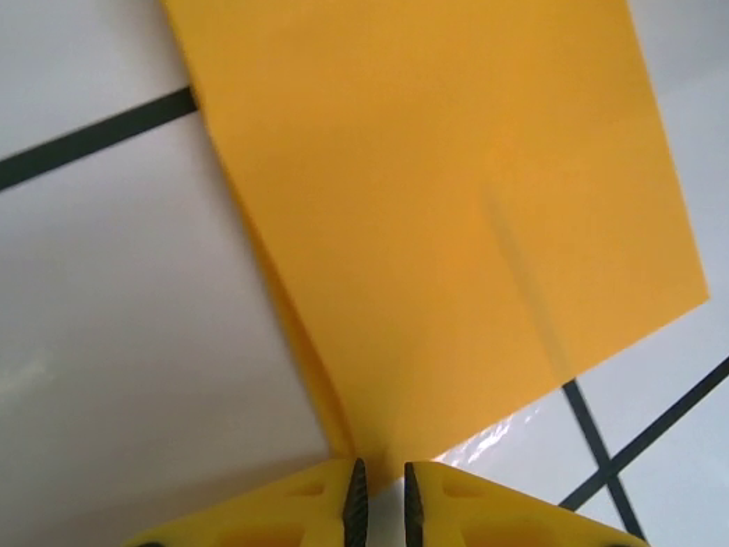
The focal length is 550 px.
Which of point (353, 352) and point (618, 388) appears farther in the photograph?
point (618, 388)

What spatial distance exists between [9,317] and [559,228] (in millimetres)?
96

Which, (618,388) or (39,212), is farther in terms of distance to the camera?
(618,388)

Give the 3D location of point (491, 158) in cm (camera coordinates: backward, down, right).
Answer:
(-10.5, -2.2, 2.4)

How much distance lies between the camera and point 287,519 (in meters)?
0.069

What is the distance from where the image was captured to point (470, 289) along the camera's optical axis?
4.05 inches

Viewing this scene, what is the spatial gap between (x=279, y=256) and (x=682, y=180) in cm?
9.4

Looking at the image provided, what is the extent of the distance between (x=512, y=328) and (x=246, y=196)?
56 mm

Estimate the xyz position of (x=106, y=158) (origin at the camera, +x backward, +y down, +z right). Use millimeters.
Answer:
(-82, -17, -38)

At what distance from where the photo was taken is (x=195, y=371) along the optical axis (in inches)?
3.37

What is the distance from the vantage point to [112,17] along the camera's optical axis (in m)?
0.082

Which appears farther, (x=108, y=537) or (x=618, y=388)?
(x=618, y=388)

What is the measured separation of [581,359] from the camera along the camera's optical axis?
0.112 metres

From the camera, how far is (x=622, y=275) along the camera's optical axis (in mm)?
116

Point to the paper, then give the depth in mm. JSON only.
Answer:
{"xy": [449, 184], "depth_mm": 102}

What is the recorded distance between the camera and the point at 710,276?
12.6 cm

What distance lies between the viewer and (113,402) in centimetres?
8.1
